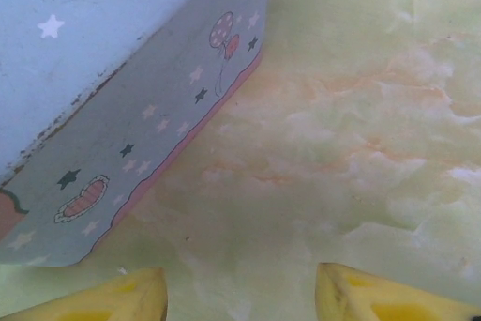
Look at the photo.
Query: Which horizontal and vertical shift centers the end effector on the tin at (54, 64)?
Result: Left 40 mm / up 54 mm.
Query: How far forward until the jaws are level with the tin at (54, 64)?
Result: 9 mm.
